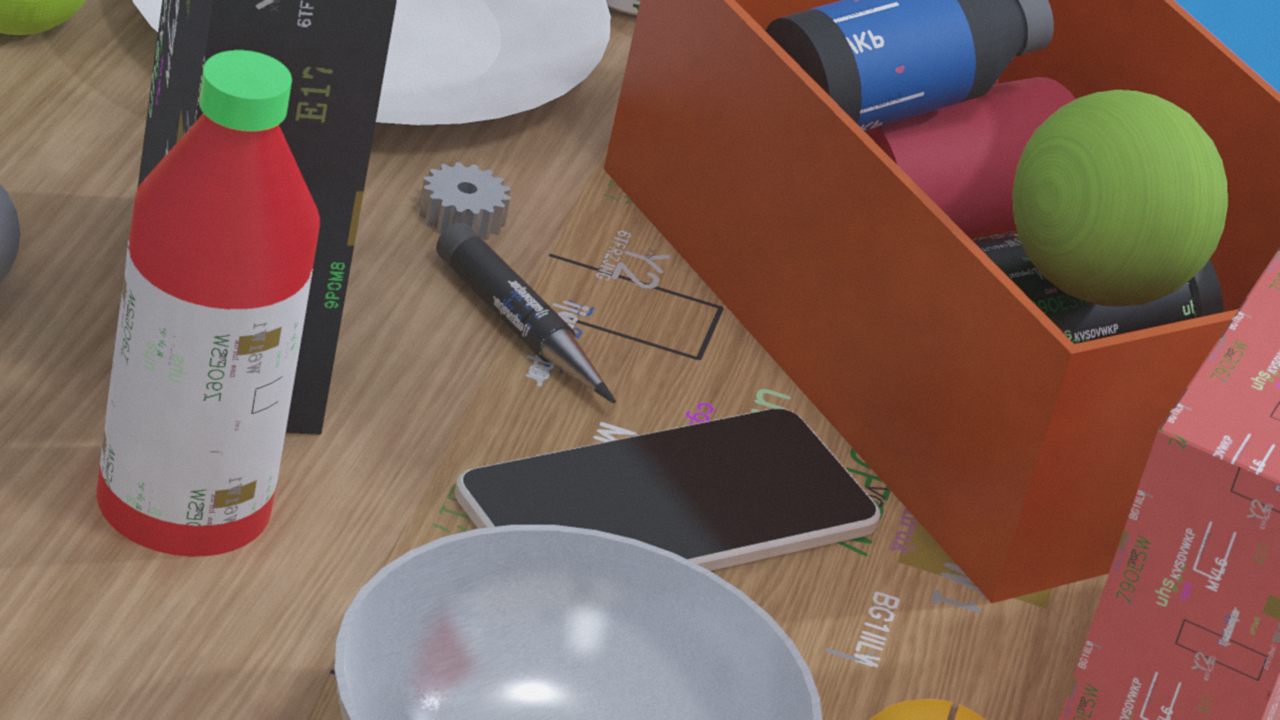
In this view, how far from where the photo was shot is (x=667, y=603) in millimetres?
1303

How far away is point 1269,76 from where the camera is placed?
1.76 meters

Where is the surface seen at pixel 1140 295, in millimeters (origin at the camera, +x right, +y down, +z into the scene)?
(191, -25, 1402)

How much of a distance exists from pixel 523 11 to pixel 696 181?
181mm

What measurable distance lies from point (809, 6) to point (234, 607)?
42.5 centimetres

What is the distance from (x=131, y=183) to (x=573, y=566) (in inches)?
12.61

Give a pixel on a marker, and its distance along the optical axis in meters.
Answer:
(517, 304), 1.476 meters

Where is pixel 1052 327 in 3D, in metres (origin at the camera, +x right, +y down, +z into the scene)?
(0.151, -0.012, 1.345)

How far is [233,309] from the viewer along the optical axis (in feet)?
4.18

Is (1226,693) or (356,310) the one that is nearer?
(1226,693)

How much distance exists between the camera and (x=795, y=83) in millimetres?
1456

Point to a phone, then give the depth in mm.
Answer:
(686, 490), 1410 mm

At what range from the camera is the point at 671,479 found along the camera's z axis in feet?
4.64

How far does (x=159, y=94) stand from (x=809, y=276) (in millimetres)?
267

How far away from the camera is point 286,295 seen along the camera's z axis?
1283 mm

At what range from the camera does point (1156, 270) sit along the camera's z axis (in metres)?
1.39

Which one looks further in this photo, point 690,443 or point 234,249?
point 690,443

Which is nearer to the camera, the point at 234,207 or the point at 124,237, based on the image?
the point at 234,207

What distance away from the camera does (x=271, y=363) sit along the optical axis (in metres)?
1.30
